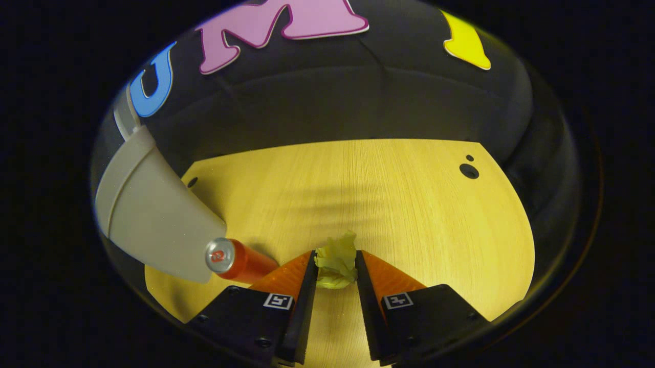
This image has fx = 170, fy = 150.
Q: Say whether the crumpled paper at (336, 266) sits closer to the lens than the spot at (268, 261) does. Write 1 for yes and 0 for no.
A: 1
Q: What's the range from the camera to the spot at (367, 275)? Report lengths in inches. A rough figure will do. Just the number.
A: 4
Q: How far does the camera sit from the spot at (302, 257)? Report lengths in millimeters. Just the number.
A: 134
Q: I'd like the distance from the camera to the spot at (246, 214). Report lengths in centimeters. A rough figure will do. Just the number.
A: 30
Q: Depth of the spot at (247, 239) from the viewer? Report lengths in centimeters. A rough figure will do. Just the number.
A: 26
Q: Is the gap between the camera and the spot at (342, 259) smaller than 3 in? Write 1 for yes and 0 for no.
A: 0
